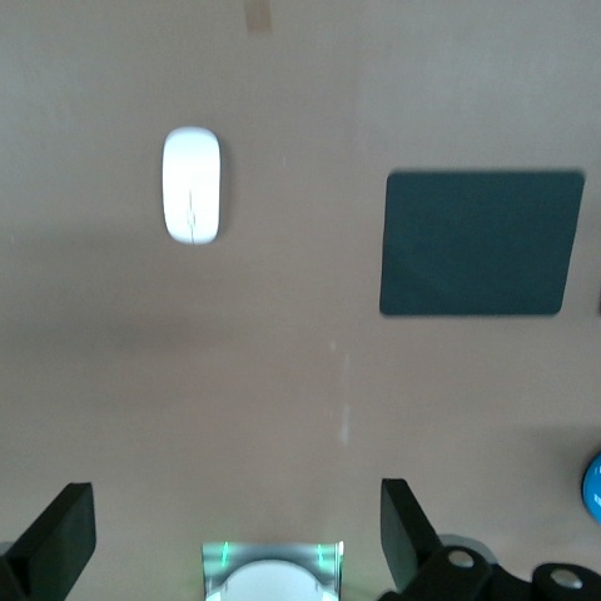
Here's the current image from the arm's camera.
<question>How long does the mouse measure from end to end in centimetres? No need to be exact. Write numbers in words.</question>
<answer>Twelve centimetres.</answer>
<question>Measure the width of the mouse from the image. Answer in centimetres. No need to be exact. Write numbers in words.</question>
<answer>Six centimetres.</answer>
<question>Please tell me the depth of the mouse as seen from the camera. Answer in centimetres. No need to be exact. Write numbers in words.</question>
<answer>Fifty centimetres.</answer>
